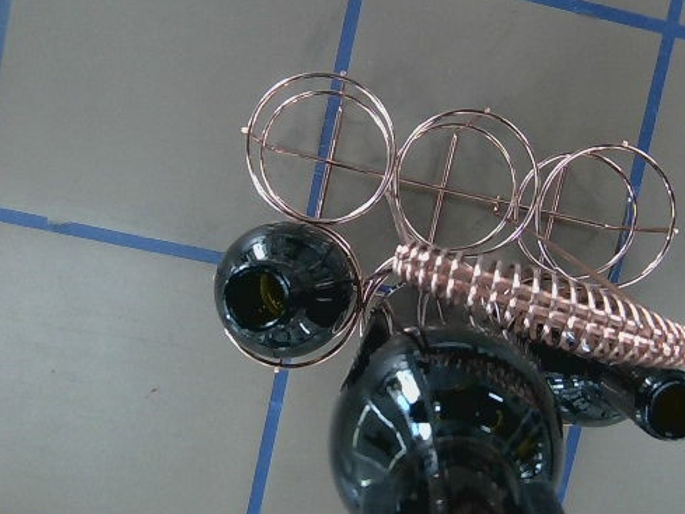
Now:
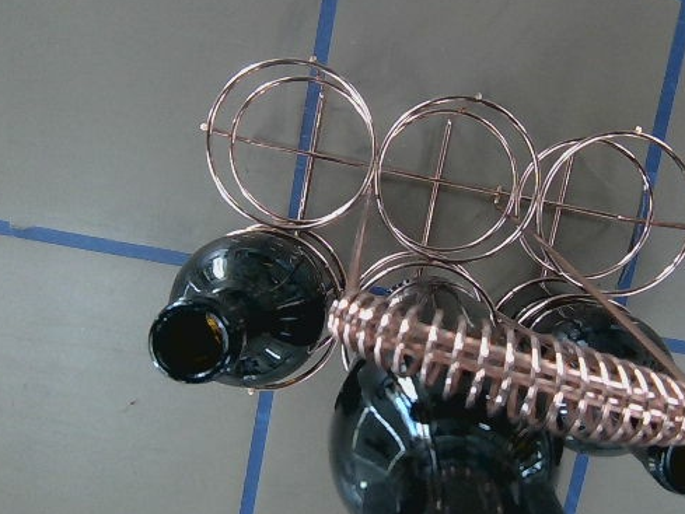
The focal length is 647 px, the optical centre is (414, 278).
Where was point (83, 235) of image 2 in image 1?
[115, 232]
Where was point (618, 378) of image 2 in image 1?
[617, 312]
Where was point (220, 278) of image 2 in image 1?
[262, 259]
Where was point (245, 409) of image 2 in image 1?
[259, 397]
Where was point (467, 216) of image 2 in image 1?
[468, 222]
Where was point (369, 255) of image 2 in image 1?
[379, 255]
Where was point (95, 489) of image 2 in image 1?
[115, 472]
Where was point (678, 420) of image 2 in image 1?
[661, 347]
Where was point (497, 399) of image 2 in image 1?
[524, 323]
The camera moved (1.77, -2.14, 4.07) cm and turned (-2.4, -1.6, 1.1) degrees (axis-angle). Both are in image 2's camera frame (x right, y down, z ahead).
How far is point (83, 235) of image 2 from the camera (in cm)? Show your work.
Same point in image 1: (115, 232)
Lens distortion: small
Without the rotation = (115, 232) rotated by (2.4, 1.6, -1.1) degrees = (135, 211)
Disparity in x = 135 − 83 = 52 px
Pixels from centre = 135 − 414 = -279 px
Depth = (focal length × move right − pixels from centre × move ahead) ÷ disparity = (647 × 1.77 − (-279) × 4.07) ÷ 52 = (1145.19 − (-1135.53)) ÷ 52 = 2280.72 ÷ 52 = 43.9 cm
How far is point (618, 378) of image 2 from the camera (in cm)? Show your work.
Same point in image 1: (617, 312)
Lens distortion: small
Without the rotation = (617, 312) rotated by (2.4, 1.6, -1.1) degrees = (637, 281)
Disparity in y = 281 − 378 = -97 px
Pixels from centre = 281 − 278 = 3 px
Depth = (focal length × move down − pixels from centre × move ahead) ÷ disparity = (647 × (-2.14) − 3 × 4.07) ÷ (-97) = (-1384.58 − 12.21) ÷ (-97) = -1396.79 ÷ (-97) = 14.4 cm
